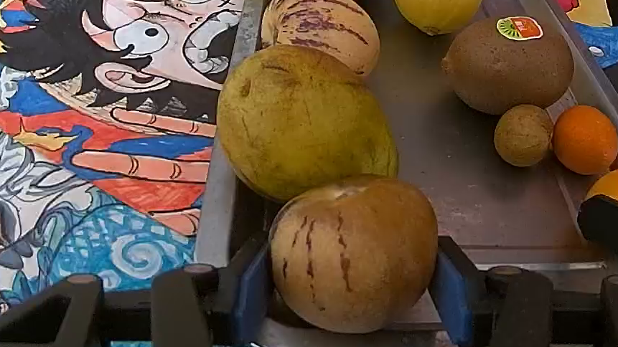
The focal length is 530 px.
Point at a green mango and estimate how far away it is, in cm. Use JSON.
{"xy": [303, 124], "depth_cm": 16.0}
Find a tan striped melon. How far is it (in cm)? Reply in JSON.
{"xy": [353, 253], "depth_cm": 11.8}
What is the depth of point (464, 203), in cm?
21.8
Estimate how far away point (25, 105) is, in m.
0.20
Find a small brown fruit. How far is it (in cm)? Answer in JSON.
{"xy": [524, 136], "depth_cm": 22.5}
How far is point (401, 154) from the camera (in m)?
0.23
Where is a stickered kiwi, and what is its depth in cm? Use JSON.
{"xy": [511, 67], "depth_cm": 23.3}
